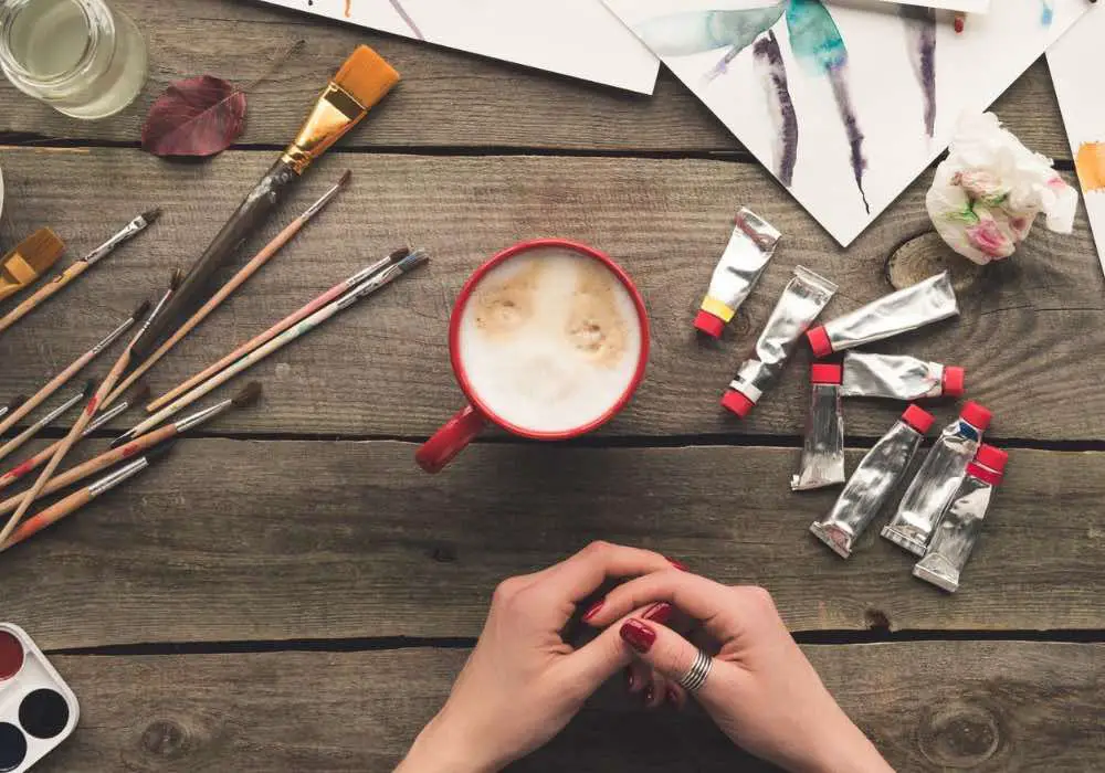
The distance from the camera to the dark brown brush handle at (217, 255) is 61 cm.
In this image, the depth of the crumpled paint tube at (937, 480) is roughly 63 cm.
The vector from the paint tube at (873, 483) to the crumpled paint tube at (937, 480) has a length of 3 cm.
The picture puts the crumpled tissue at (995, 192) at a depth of 60 cm.
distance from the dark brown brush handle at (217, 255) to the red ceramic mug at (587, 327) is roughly 18 cm
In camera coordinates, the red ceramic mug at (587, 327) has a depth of 57 cm.
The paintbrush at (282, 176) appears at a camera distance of 62 cm.
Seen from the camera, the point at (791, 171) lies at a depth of 63 cm.
